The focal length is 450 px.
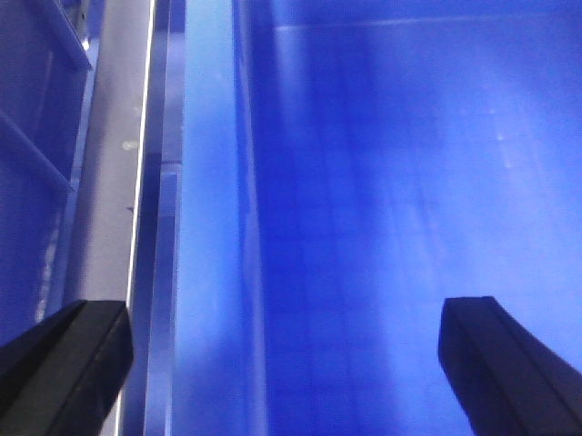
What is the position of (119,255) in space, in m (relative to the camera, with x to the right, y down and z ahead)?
(-0.096, 0.034, 0.266)

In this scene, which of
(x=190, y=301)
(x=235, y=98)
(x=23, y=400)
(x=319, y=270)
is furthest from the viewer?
(x=319, y=270)

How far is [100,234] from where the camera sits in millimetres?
271

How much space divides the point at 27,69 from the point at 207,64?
0.505 feet

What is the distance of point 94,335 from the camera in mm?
93

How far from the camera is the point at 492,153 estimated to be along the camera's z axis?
29.6 centimetres

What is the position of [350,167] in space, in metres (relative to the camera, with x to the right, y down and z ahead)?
(0.044, -0.020, 0.292)

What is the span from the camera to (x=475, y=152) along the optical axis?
29.6 cm

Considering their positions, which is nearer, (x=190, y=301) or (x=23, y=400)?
(x=23, y=400)

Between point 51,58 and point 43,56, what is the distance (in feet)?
0.034

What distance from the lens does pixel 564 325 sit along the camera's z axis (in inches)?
9.87

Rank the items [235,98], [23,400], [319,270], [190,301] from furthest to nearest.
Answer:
[319,270], [235,98], [190,301], [23,400]

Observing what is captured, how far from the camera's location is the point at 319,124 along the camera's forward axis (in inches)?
12.17

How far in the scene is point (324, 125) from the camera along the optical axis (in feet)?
1.012

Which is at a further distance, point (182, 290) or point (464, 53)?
point (464, 53)

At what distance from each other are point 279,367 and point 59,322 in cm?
17.6

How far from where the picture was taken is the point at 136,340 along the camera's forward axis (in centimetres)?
25.6

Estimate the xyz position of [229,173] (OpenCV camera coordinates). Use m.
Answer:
(-0.017, -0.008, 0.147)

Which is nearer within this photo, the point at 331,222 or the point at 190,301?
the point at 190,301

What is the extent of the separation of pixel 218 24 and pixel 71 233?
17.0cm

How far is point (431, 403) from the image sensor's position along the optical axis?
235 mm

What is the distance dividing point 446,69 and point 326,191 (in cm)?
13.0

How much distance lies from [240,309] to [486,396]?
0.223 ft
